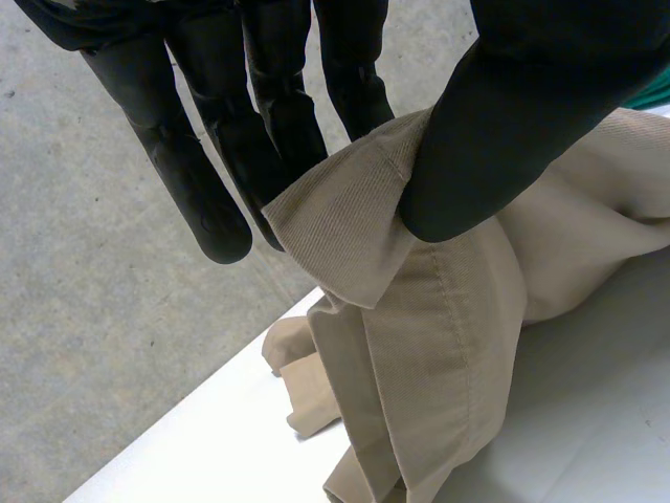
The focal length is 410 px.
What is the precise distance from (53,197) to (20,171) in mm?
51

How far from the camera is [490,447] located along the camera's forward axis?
24.2cm

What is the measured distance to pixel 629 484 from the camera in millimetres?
184

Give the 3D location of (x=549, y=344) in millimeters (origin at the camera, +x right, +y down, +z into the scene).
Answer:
(146, 61, 281)

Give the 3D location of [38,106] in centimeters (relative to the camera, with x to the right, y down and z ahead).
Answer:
(-41.4, -20.7, 56.6)

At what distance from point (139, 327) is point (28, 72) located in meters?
0.386

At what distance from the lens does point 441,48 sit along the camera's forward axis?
833mm

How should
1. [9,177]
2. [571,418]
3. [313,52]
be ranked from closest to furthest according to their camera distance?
1. [571,418]
2. [9,177]
3. [313,52]

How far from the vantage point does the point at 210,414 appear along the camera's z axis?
0.520m

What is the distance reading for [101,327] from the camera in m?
0.600

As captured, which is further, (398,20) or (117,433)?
(398,20)

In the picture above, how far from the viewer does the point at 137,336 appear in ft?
2.035

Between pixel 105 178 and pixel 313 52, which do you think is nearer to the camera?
pixel 105 178

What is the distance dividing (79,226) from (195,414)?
31.5 centimetres

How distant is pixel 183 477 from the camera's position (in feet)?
1.378

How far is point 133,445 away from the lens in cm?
59.7

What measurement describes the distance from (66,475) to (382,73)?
838 millimetres
